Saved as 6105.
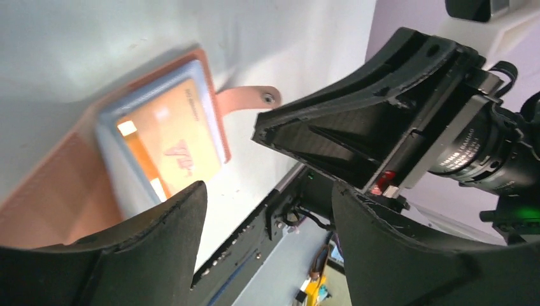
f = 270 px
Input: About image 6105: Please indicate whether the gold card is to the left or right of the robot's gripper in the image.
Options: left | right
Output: left
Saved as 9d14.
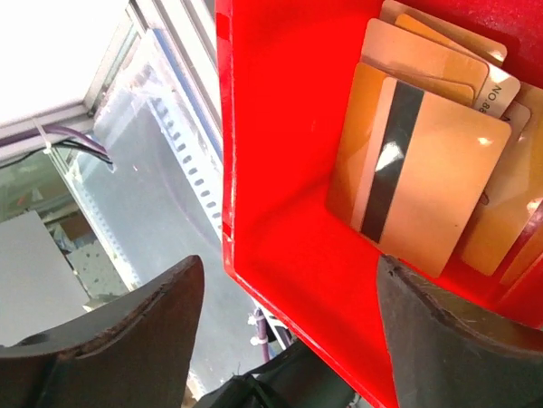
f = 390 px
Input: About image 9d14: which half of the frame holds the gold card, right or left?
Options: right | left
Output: right
